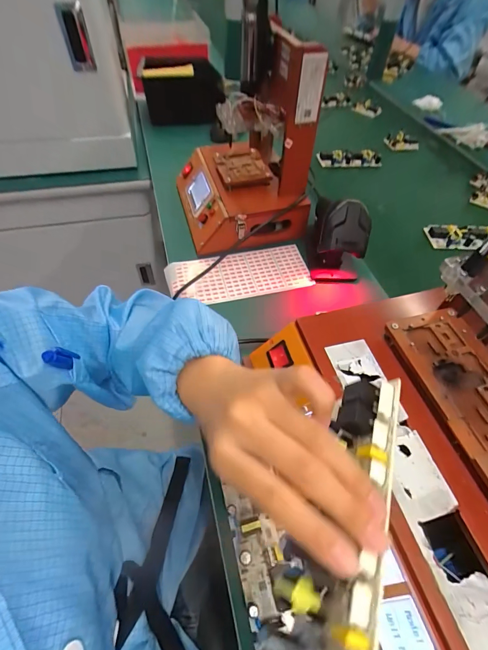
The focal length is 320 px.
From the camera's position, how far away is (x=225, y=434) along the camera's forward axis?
0.17 meters

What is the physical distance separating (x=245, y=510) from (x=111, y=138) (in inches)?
33.53

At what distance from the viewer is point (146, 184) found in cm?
86.3

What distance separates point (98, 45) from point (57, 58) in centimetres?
12.9

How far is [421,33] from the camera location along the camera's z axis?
1541 millimetres

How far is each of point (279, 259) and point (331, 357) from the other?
0.27 metres

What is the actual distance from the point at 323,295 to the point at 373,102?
93.5cm

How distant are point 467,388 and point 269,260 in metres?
0.36

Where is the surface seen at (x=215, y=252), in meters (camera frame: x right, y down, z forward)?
(-0.053, -0.133, 0.587)

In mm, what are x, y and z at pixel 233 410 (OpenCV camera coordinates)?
(-6, 48, 180)

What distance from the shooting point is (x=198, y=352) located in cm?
26.5

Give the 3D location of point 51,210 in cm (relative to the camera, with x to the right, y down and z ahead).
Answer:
(-53.4, -31.7, 88.4)

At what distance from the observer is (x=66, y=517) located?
0.22 m

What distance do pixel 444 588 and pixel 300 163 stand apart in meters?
0.59

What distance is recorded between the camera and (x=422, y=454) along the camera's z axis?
30.0 cm

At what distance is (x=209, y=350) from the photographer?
10.69 inches

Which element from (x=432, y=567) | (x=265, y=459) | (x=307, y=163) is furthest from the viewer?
(x=307, y=163)

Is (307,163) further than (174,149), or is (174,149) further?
(174,149)

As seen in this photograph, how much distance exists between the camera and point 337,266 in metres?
0.57

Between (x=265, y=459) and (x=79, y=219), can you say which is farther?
(x=79, y=219)

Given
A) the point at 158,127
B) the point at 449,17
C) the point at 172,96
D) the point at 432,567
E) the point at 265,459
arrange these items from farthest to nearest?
the point at 449,17 > the point at 158,127 > the point at 172,96 > the point at 432,567 > the point at 265,459

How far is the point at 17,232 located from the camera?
898 millimetres

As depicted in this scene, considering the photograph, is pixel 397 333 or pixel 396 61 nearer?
pixel 397 333
